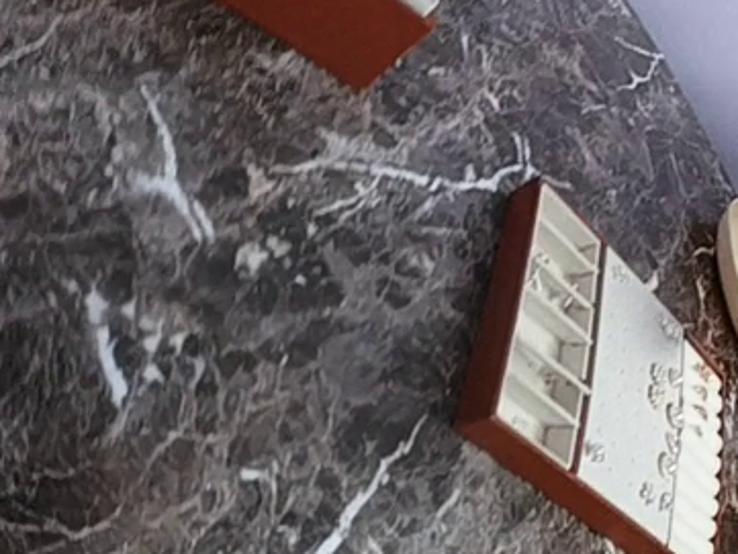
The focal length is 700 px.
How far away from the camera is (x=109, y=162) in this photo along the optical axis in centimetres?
24.4

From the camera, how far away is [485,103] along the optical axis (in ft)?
1.367

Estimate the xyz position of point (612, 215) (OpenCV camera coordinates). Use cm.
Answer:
(16.8, -4.3, 46.6)

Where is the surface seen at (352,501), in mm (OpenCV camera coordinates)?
(-5, 84, 254)

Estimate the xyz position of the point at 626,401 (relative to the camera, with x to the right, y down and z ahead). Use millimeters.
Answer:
(138, 64, 353)

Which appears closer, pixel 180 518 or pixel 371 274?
pixel 180 518

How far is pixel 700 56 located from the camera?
73.2 centimetres

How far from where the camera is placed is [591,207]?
0.452 meters

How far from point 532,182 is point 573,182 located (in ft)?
0.275

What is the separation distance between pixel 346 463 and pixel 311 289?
7.0 cm

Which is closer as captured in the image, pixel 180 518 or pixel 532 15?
pixel 180 518

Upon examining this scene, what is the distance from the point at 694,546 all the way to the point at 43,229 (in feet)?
1.222

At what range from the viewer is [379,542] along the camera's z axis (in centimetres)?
25.4

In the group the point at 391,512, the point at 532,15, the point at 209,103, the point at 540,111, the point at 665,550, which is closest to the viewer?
the point at 391,512

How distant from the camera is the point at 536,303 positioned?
0.335 meters

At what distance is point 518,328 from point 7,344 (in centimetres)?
21.6

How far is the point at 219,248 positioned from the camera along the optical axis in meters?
0.260

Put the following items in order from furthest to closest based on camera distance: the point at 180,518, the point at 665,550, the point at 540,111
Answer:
the point at 540,111 → the point at 665,550 → the point at 180,518

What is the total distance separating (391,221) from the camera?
323mm

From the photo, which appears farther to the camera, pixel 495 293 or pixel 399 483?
pixel 495 293

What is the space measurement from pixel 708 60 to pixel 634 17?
11.2 centimetres

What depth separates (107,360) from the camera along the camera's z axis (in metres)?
0.216

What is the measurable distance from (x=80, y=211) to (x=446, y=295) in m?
0.171
